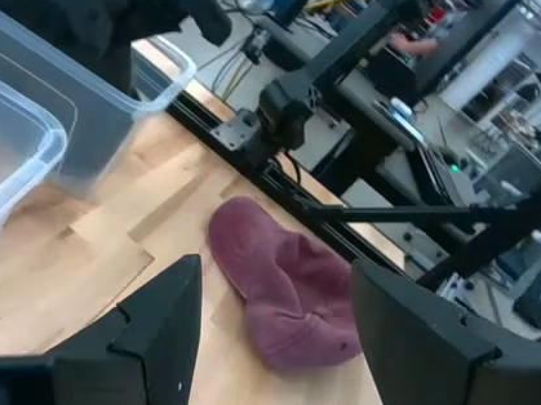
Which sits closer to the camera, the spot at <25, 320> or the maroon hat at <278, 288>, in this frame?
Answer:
spot at <25, 320>
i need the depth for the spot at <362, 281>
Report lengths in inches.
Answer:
4.0
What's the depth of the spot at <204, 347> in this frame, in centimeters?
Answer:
47.1
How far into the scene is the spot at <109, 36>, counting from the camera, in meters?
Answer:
0.395
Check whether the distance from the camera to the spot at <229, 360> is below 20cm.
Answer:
no
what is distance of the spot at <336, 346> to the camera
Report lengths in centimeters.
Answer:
49.6
